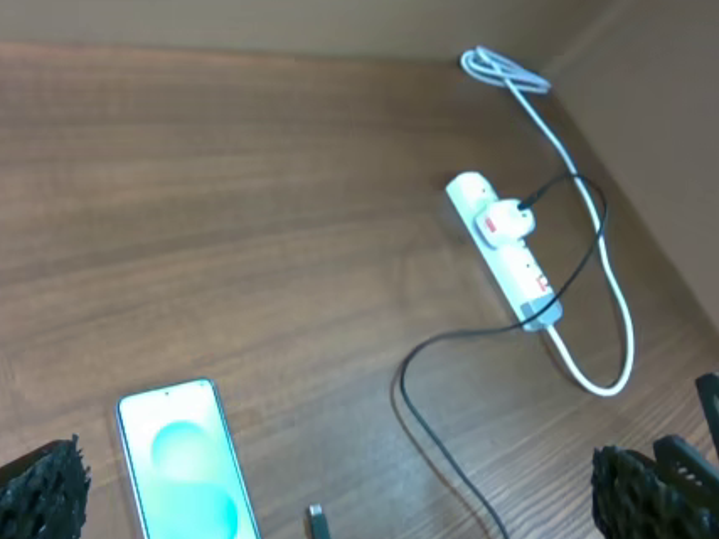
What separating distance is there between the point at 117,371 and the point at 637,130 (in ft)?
2.822

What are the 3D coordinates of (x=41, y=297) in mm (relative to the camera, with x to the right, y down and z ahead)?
(-227, 20, 383)

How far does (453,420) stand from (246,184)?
0.300 metres

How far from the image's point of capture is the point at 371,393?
0.482 meters

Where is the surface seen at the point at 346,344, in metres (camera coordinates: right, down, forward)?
(-0.013, 0.068, 0.494)

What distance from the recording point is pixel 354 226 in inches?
22.63

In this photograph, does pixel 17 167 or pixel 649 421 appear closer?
pixel 17 167

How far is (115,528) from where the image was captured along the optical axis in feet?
1.105

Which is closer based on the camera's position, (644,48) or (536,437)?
(536,437)

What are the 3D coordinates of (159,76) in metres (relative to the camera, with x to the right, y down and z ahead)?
(-0.199, -0.191, 0.539)

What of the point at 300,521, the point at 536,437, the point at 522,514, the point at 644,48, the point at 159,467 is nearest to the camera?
the point at 159,467

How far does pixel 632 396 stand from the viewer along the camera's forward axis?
0.670 metres

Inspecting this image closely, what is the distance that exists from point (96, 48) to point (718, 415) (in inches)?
24.63

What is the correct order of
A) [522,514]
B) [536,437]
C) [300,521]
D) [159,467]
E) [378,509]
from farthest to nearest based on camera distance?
[536,437]
[522,514]
[378,509]
[300,521]
[159,467]

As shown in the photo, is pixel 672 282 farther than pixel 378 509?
Yes

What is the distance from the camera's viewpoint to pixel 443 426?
505 millimetres

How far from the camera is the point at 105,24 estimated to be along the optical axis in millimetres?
506

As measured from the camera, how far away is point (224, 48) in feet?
1.991

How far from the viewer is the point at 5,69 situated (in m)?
0.457

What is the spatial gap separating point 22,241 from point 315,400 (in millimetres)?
254

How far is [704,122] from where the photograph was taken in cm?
82.1

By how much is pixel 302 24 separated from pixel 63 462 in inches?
24.94

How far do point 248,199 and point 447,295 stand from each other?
0.765 ft
